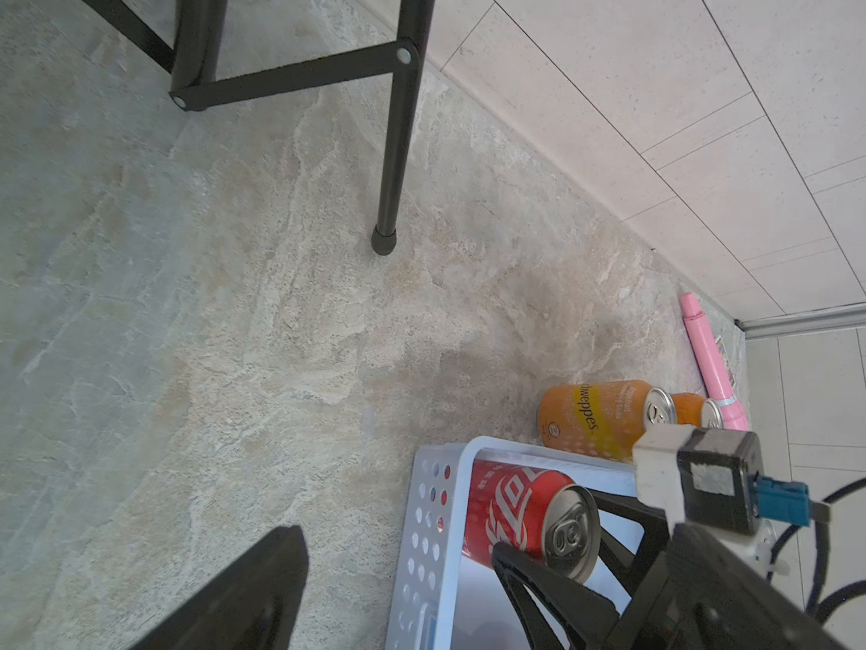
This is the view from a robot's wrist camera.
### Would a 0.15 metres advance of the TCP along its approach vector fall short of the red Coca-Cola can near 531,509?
Nope

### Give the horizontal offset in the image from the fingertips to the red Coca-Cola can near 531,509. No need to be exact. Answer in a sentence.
Laterally, the red Coca-Cola can near 531,509 lies away from the gripper tips by 2 centimetres to the right.

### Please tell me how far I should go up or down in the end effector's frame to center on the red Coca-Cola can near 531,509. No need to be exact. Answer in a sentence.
The up/down offset of the red Coca-Cola can near 531,509 from the tool axis, in the tool frame, is 10 centimetres down.

